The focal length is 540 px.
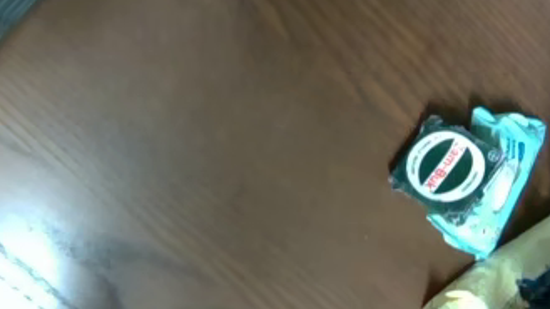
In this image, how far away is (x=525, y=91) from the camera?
1.527ft

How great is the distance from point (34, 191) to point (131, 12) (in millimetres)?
148

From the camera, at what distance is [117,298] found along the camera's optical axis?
0.406 meters

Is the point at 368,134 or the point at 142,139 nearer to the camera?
the point at 142,139

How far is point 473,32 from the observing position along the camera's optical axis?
0.451m

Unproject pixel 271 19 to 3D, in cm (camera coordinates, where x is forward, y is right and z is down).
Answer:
(41.3, -0.3, -10.3)

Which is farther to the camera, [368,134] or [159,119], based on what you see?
[368,134]

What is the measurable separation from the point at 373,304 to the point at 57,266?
0.830 feet

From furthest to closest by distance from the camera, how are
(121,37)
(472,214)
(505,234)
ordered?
(505,234)
(472,214)
(121,37)

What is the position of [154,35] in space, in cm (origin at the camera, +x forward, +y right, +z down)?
(39.5, -8.9, -8.7)

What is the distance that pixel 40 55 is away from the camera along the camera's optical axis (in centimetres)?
37.9

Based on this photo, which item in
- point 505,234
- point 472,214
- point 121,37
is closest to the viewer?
point 121,37

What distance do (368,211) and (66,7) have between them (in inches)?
10.94

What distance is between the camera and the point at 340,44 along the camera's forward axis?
1.399ft

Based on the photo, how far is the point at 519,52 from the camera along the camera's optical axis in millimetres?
461

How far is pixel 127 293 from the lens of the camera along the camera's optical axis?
0.407 metres

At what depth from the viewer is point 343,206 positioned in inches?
17.28

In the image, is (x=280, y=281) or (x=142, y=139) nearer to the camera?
(x=142, y=139)

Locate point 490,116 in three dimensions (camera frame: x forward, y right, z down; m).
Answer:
(0.435, 0.169, -0.030)

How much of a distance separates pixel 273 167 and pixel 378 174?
3.43 inches

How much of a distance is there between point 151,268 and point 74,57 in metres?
0.166

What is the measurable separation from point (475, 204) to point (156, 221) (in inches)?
9.57

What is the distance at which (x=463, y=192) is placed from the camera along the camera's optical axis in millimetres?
409
